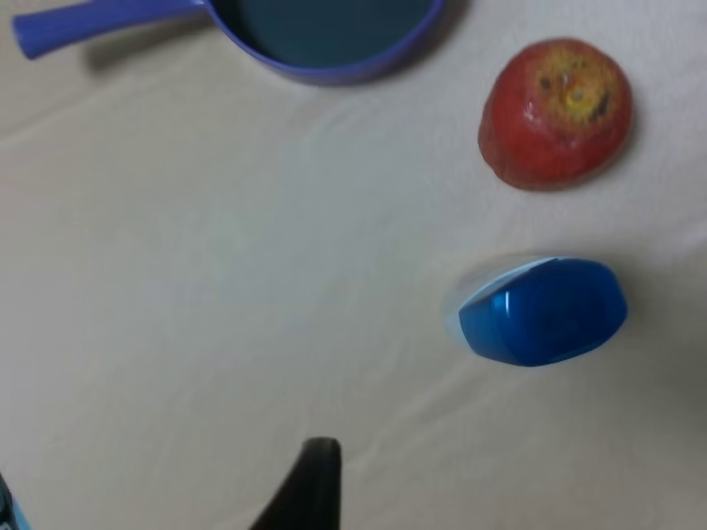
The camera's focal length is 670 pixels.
### Let me know the depth of the red apple-like fruit.
A: 8.0 inches
B: 5.1 inches
C: 12.6 inches
D: 3.3 inches
C: 12.6 inches

### Can you estimate how wide the red apple-like fruit actually is?
A: 2.7 inches
B: 13.0 inches
C: 6.0 inches
A: 2.7 inches

### Can you tell me whether the bottle or the purple pan is closer to the camera?
A: the bottle
B: the purple pan
A: the bottle

